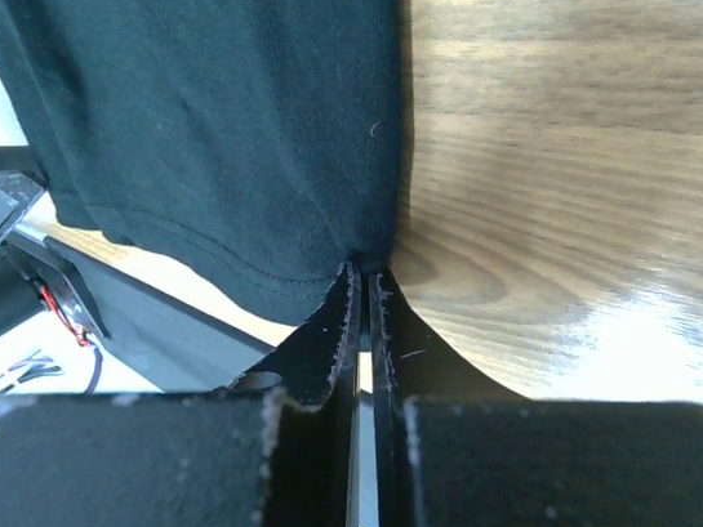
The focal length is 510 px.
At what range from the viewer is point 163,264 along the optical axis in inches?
10.47

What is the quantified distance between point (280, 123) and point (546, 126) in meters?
0.075

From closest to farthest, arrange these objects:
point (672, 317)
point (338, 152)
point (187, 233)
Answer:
point (672, 317) → point (338, 152) → point (187, 233)

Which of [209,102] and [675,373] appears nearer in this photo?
[675,373]

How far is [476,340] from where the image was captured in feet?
0.476

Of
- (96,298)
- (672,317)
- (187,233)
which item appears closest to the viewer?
(672,317)

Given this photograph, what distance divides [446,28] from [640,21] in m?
0.038

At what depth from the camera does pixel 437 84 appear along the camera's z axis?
0.373ft

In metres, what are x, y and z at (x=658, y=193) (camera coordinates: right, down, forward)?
(0.060, -0.014, 0.095)

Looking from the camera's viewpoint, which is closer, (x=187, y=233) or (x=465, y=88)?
(x=465, y=88)

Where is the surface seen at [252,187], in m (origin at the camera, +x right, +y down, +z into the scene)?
(-0.034, -0.027, 0.175)

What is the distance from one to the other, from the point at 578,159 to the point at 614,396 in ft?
0.206

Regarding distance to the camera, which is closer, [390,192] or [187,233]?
[390,192]

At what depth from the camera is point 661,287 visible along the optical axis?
0.339 ft

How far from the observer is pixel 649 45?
3.36 inches

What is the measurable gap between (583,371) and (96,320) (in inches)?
13.74

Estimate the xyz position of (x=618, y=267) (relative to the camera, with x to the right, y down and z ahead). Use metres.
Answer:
(0.058, 0.001, 0.107)

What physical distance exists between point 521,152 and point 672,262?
39 mm

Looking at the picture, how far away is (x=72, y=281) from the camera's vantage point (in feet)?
1.154

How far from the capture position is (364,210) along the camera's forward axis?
14.4 centimetres

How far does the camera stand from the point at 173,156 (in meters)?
0.196

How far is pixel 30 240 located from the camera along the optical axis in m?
0.369

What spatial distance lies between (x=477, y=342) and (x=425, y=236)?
0.035 metres
